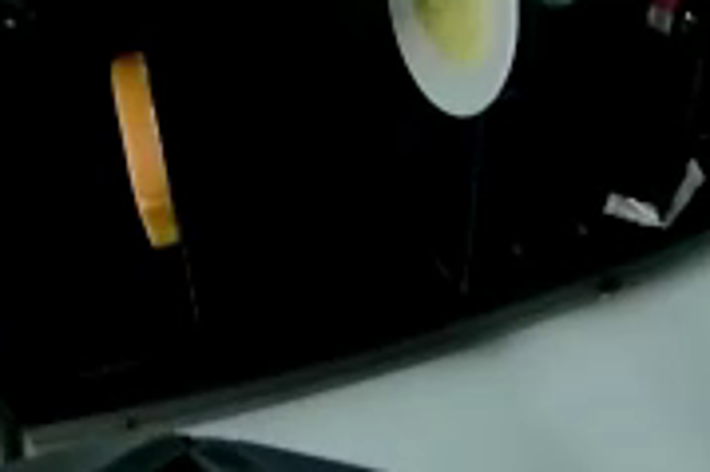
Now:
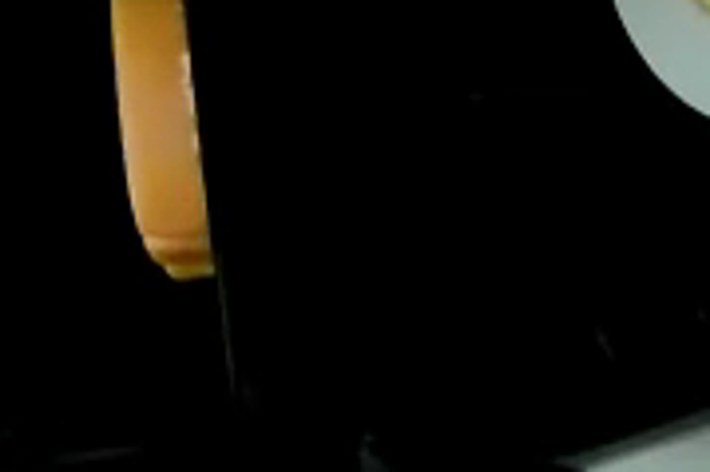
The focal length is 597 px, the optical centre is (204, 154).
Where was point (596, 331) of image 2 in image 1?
[438, 265]
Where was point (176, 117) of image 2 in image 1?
[151, 148]
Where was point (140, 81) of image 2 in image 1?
[133, 129]
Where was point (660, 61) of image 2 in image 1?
[426, 86]
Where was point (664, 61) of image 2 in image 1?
[428, 86]
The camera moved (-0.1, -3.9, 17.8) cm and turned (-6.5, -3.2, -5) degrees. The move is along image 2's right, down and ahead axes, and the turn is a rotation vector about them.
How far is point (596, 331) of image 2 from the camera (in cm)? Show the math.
Match in image 1: (438, 265)
Lens distortion: too large to triangulate
Depth by eye ≈ 27.8 cm
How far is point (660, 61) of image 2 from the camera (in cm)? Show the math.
Match in image 1: (426, 86)
Lens distortion: too large to triangulate
Depth by eye ≈ 20.5 cm
